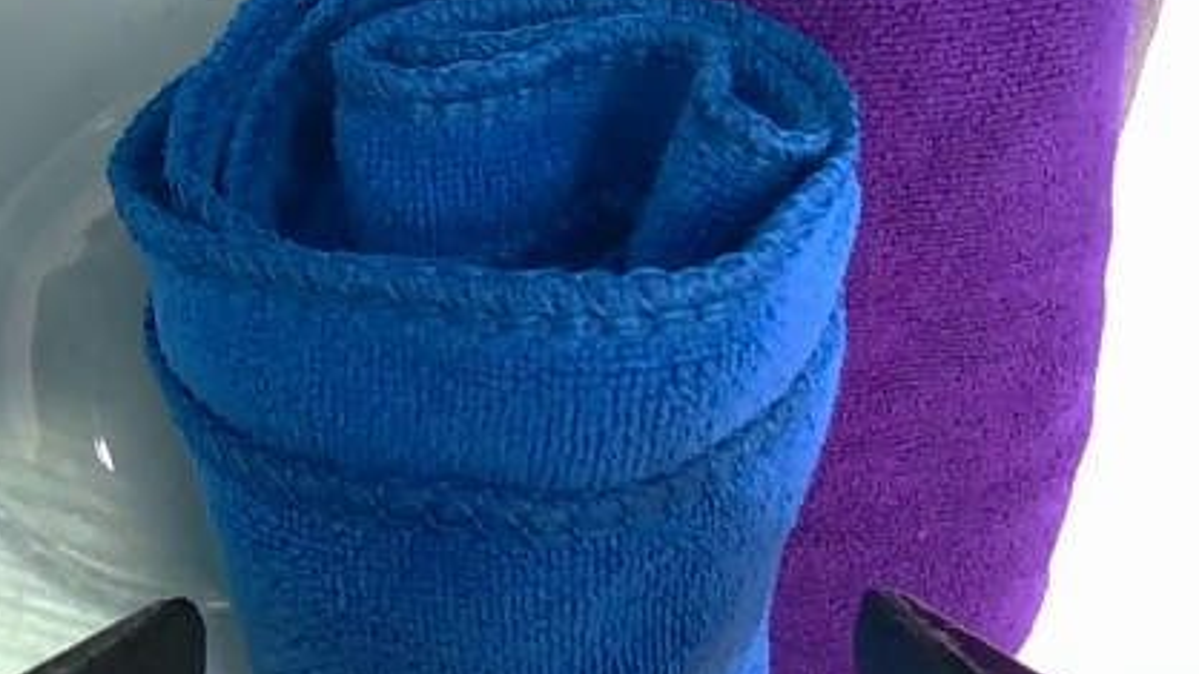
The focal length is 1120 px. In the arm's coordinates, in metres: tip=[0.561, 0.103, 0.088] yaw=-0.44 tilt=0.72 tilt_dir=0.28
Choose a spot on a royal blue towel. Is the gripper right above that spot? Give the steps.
Royal blue towel: pixel (494, 239)
Where the gripper would land: (530, 606)
Error right in the image ≈ -0.009 m
Error up in the image ≈ 0.051 m
Image right, in the arm's axes = (cos(yaw), sin(yaw)) = (cos(-0.44), sin(-0.44)) = (0.905, -0.426)
Image up, in the arm's axes = (-sin(yaw), cos(yaw)) = (0.426, 0.905)
Move = error right × image right + error up × image up = -0.009 × (0.905, -0.426) + 0.051 × (0.426, 0.905) = (0.014, 0.050) m
Goal = tip + move = (0.561, 0.103) + (0.014, 0.050) = (0.575, 0.153) m
Length of the move = √(0.014² + 0.050²) = 0.052 m
Lined up (within 0.02 m)? 0.052 ≥ 0.02, so no
